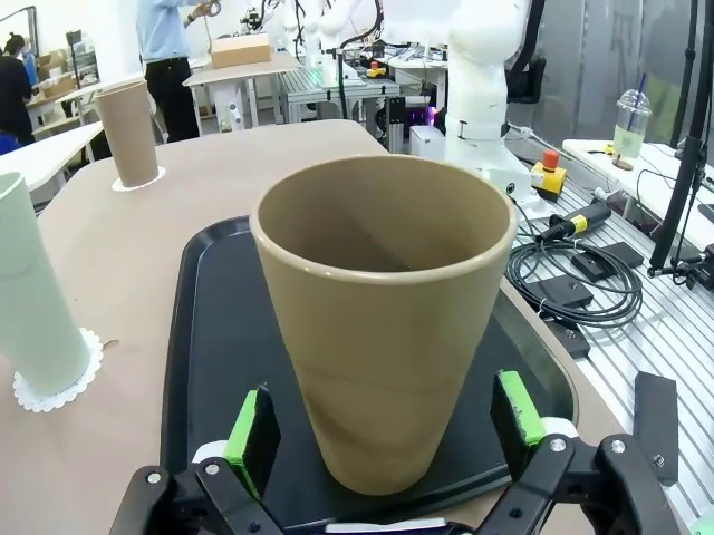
1. Of the spot at <142, 499> and the spot at <156, 193>, which is a longer way from the camera? Return JSON.
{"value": "spot at <156, 193>"}
2. the depth at the spot at <275, 144> (meters)? Return JSON.
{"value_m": 0.683}
3. For this image, determine the depth of the spot at <405, 428>. Report lengths in meters. Return JSON.
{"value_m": 0.145}
4. Tell me the distance between the spot at <405, 428> and the spot at <156, 193>. Report lengths in meters. Return JSON.
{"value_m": 0.531}
5. Is it the case that the spot at <664, 314> lies farther from the camera than the spot at <147, 305>? Return JSON.
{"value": true}
